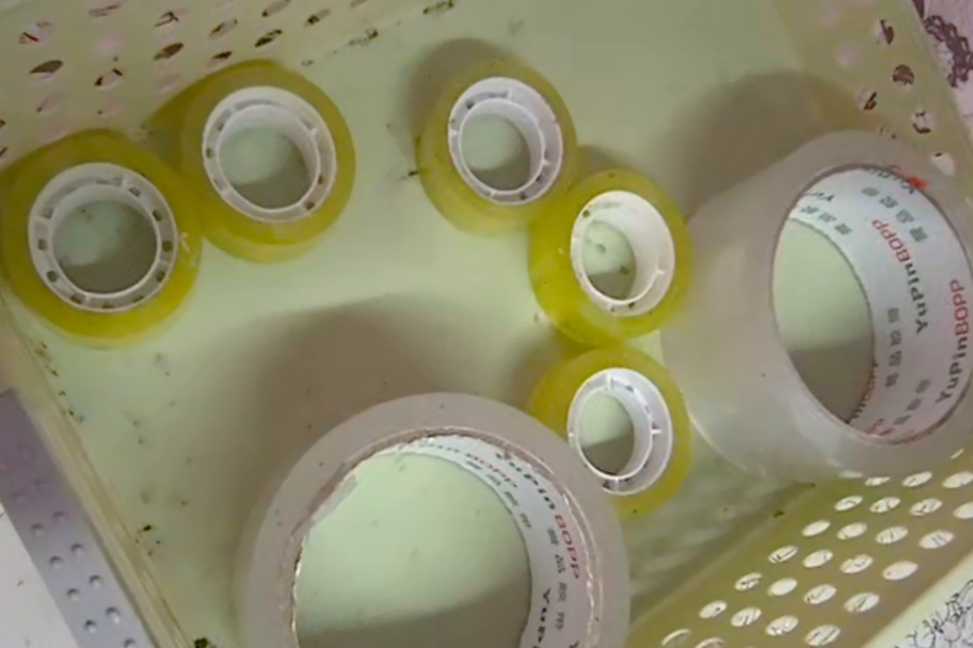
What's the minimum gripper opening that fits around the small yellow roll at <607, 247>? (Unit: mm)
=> about 50 mm
